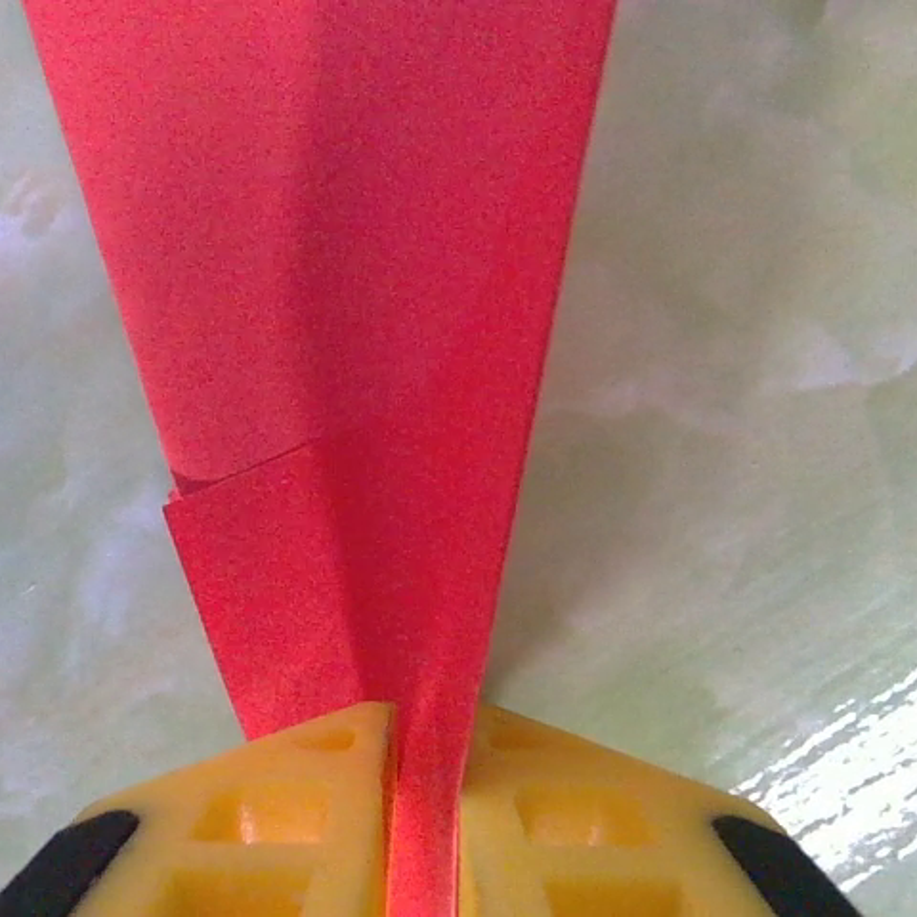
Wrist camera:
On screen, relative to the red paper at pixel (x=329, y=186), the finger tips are lower.
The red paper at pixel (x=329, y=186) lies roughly 70 millimeters from the fingertips.
